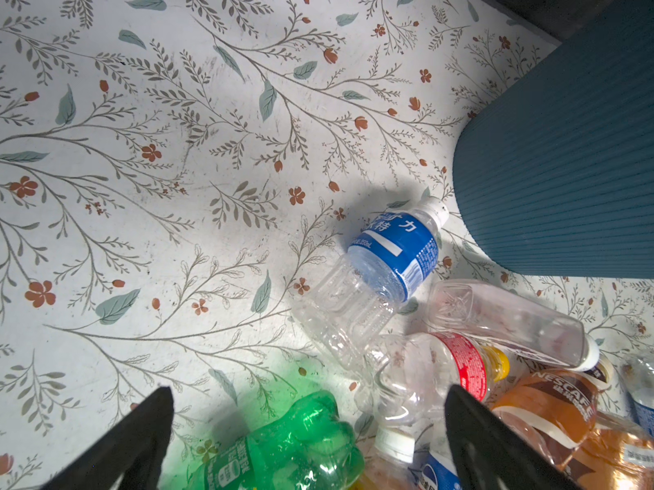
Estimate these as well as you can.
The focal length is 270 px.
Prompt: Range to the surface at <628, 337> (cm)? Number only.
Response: 38.2

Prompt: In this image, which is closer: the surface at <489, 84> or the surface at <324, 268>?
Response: surface at <324, 268>

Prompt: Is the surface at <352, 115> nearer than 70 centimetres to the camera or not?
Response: yes

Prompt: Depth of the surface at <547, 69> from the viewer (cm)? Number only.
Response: 24.0

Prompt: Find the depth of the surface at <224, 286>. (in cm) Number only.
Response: 23.0

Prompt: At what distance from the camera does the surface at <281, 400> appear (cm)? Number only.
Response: 23.3

